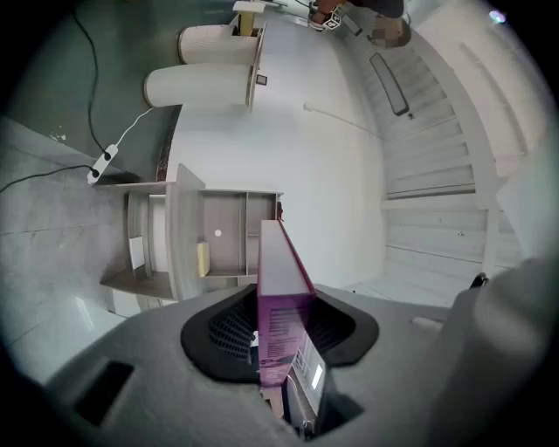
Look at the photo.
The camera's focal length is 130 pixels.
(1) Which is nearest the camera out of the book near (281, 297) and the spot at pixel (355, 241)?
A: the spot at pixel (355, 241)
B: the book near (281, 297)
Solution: B: the book near (281, 297)
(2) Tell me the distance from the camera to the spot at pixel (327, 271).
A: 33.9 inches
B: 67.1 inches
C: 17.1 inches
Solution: C: 17.1 inches
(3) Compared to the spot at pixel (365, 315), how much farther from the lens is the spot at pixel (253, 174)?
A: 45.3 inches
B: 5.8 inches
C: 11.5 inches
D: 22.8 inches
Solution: C: 11.5 inches
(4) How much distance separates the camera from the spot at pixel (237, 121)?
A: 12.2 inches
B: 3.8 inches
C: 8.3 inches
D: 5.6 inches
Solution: A: 12.2 inches
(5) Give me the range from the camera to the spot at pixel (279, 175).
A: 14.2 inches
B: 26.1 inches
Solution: A: 14.2 inches
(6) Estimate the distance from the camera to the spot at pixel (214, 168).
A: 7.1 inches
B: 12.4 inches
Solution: B: 12.4 inches
